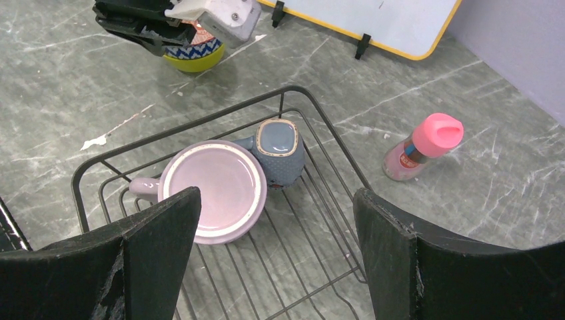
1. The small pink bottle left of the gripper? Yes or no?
No
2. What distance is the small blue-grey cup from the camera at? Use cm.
29 cm
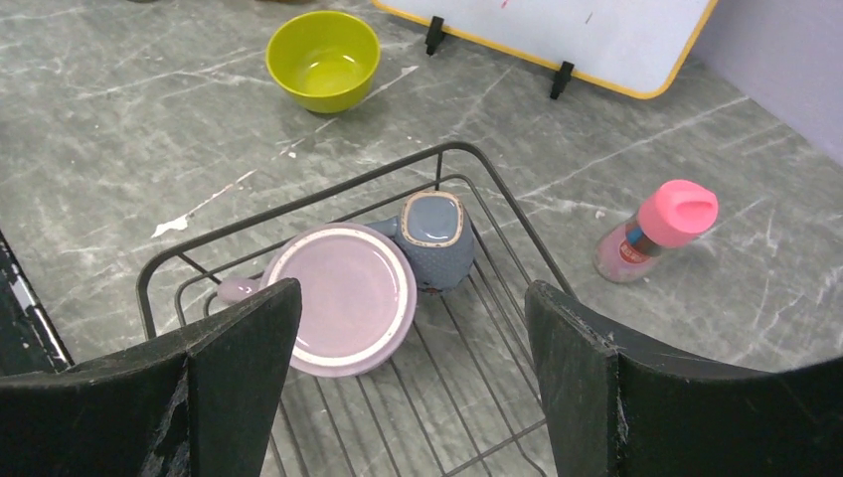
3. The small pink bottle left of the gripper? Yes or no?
No
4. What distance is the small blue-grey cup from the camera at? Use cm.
29 cm
